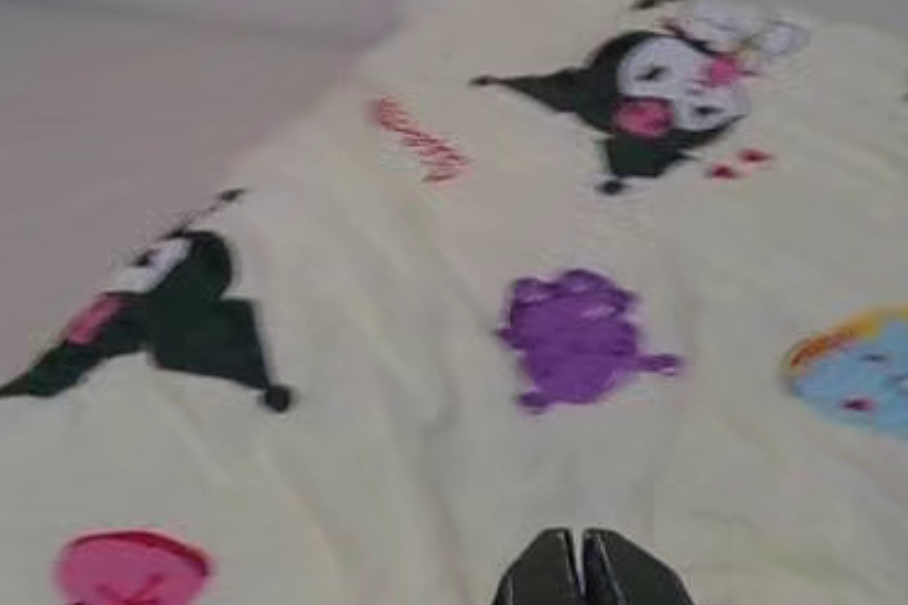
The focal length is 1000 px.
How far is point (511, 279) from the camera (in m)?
0.611
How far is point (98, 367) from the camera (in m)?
0.552
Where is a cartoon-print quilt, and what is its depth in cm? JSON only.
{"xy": [804, 303], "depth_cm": 57.7}
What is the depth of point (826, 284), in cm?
58.7
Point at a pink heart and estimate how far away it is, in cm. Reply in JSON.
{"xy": [125, 579], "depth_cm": 44.5}
